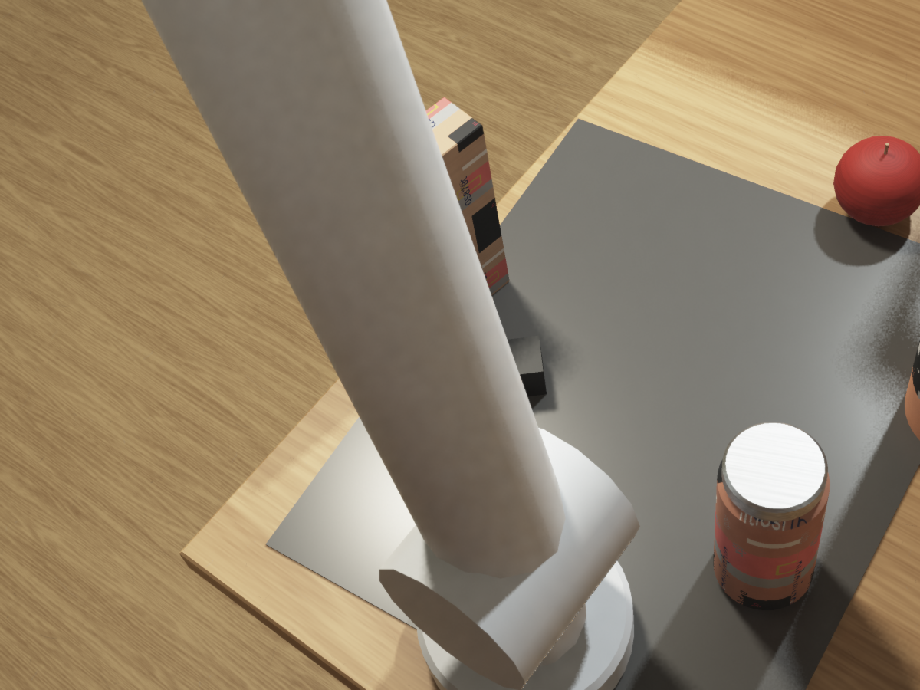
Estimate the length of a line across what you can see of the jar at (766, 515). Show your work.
Actual size ≈ 6.3 cm
Endpoints: (715, 511), (823, 520)
Size in the image = sqrt((823 - 715)^2 + (520 - 511)^2) = 108 px
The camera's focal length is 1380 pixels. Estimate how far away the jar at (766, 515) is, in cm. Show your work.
Distance from the camera = focal length * actual size / size in the image = 1380 * 6.3 / 108 = 80.5 cm
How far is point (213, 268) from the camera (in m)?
2.10
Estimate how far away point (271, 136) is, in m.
0.51
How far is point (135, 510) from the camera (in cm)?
188.3
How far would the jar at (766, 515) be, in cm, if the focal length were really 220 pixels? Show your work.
Distance from the camera = focal length * actual size / size in the image = 220 * 6.3 / 108 = 12.8 cm
